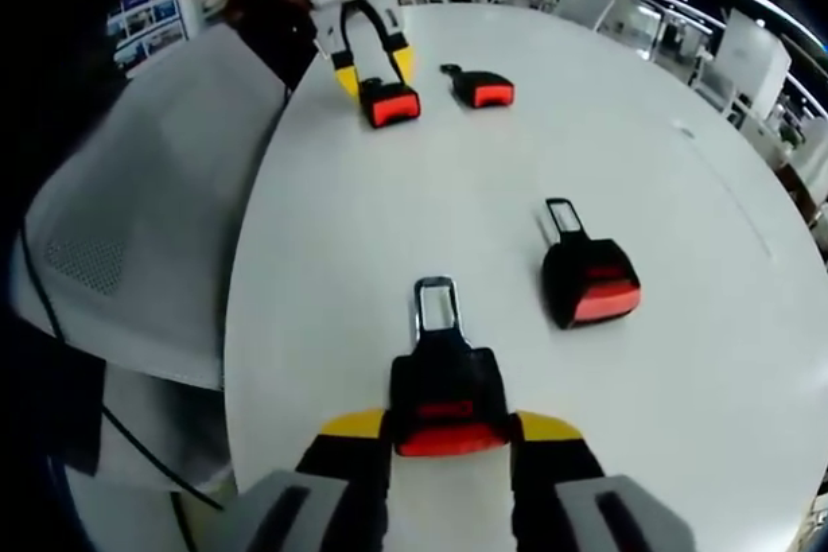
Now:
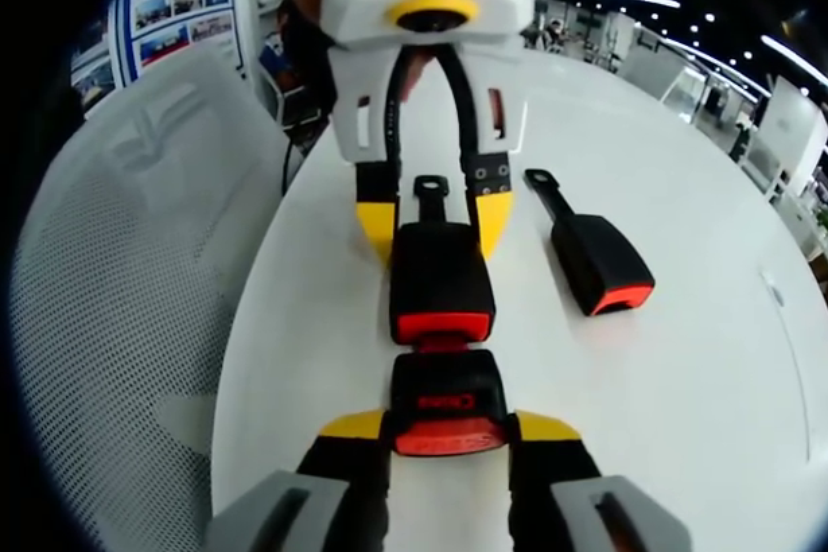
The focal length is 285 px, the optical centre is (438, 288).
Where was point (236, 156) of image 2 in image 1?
[252, 87]
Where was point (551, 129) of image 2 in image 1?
[464, 48]
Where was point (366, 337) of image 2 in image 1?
[348, 132]
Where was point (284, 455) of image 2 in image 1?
[301, 184]
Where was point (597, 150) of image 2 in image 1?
[499, 54]
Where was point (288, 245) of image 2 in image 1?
[296, 120]
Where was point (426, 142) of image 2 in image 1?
[374, 66]
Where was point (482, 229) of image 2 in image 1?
[403, 77]
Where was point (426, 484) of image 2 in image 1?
[384, 169]
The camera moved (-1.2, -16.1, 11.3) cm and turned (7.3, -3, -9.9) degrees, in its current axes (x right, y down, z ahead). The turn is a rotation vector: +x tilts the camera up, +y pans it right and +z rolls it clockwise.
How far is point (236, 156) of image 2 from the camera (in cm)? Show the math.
Match in image 1: (252, 87)
Lens distortion: too large to triangulate
Depth ≈ 18.4 cm
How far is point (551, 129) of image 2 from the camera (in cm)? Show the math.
Match in image 1: (464, 48)
Lens distortion: too large to triangulate
Depth ≈ 32.1 cm
